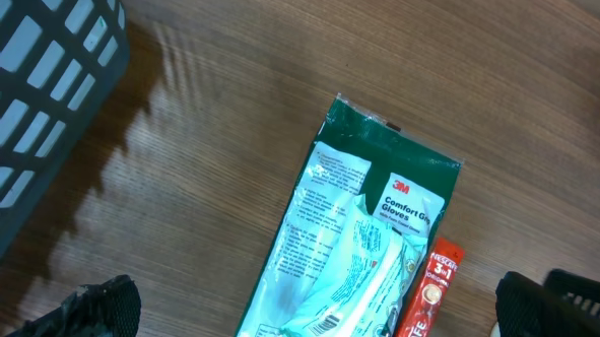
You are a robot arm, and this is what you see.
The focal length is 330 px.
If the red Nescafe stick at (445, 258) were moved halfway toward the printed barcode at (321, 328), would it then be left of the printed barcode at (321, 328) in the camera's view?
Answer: No.
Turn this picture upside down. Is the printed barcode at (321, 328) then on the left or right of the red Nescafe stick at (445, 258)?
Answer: Right.
